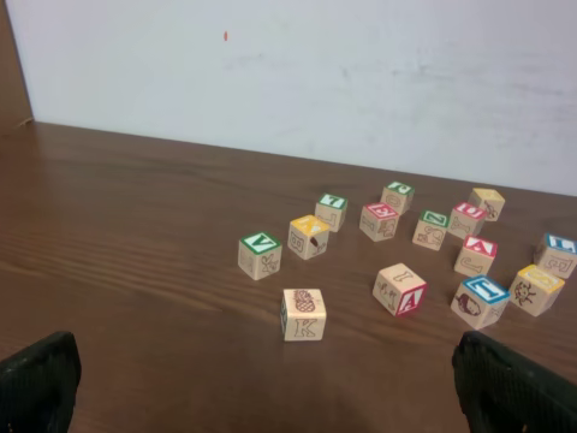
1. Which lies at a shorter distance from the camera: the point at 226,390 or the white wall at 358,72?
The point at 226,390
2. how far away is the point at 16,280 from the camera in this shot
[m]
0.330 m
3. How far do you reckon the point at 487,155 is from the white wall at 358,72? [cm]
22.6 cm
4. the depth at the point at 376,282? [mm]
353 mm
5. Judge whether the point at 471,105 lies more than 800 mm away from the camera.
No
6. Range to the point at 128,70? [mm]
602 mm
